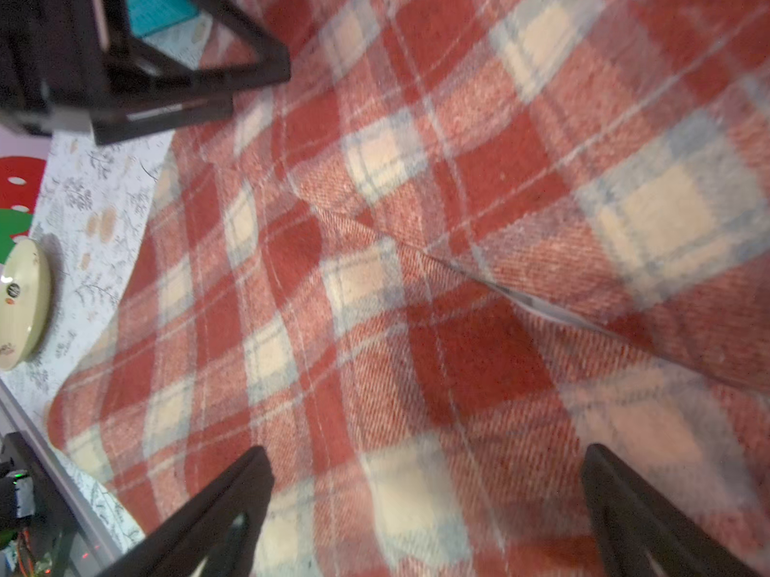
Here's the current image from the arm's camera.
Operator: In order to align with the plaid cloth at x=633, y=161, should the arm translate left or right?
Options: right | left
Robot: right
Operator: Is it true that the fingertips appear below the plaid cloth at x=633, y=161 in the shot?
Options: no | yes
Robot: yes
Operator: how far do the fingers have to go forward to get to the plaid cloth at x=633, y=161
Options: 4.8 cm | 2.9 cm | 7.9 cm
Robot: 4.8 cm
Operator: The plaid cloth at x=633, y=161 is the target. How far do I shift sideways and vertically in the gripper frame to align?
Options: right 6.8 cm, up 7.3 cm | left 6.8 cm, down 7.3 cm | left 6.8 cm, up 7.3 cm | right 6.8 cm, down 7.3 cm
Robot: right 6.8 cm, up 7.3 cm
